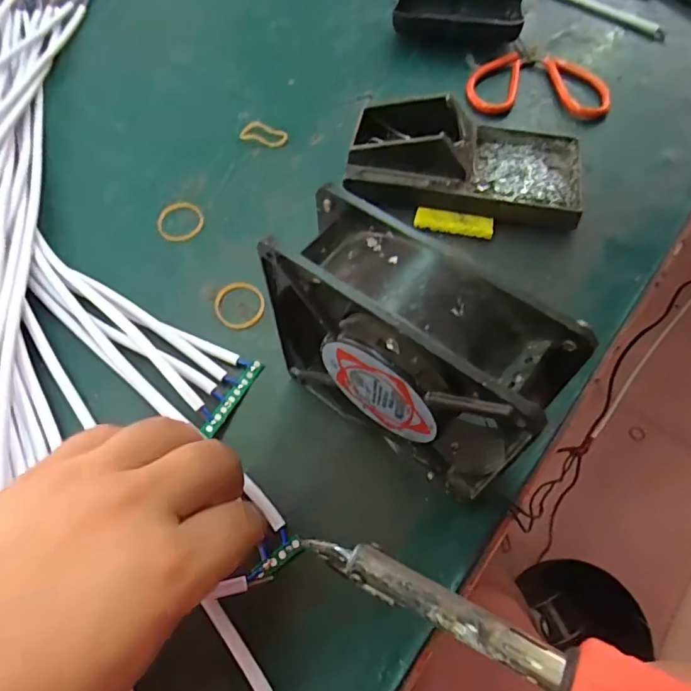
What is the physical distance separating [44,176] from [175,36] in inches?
7.63

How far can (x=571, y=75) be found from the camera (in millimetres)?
420

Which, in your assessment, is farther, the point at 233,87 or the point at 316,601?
the point at 233,87

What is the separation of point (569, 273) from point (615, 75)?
22.6cm

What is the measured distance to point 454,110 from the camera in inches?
13.39

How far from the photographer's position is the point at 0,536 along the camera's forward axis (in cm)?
15.5

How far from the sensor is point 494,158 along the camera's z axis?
367mm

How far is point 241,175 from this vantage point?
1.207 feet

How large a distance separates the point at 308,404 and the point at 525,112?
30.2cm

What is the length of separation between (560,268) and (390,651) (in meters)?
0.250

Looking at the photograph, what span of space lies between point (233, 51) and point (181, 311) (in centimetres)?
27.5

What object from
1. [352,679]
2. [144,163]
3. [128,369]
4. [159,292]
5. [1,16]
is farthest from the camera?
[1,16]

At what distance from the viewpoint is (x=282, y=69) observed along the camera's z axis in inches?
16.96

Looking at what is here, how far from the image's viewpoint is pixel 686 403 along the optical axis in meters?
1.101

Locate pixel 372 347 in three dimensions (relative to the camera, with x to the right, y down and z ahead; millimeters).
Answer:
(10, 1, 192)

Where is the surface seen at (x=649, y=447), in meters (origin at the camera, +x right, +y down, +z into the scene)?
(0.724, 0.242, 1.186)

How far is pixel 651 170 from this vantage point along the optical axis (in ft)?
1.143

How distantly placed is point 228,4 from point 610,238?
0.409 metres

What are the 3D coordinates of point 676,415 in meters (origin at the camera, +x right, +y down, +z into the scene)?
(0.749, 0.158, 1.130)

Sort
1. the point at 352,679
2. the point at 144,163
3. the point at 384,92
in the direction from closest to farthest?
1. the point at 352,679
2. the point at 144,163
3. the point at 384,92

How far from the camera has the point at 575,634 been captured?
32.58 inches

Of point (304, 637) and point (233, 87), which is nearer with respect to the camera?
point (304, 637)

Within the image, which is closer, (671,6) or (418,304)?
(418,304)
